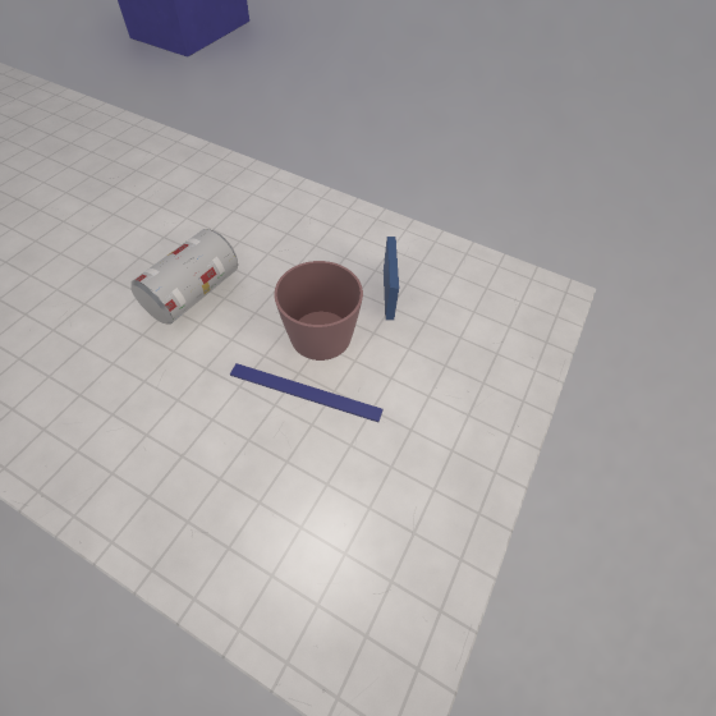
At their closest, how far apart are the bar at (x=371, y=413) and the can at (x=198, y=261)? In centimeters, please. 9.4
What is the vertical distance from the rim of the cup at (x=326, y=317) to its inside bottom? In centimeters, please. 7.6
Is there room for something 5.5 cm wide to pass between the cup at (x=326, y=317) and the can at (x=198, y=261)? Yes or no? Yes.
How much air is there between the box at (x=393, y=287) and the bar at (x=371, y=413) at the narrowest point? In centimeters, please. 12.7
